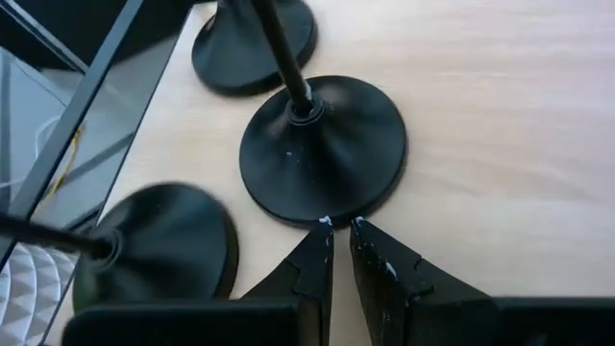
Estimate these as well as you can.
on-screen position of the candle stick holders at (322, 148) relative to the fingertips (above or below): above
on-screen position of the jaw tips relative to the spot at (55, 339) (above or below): above
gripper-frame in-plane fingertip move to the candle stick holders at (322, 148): left: 5 mm, up: 23 mm
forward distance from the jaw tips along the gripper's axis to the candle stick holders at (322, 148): 24 mm
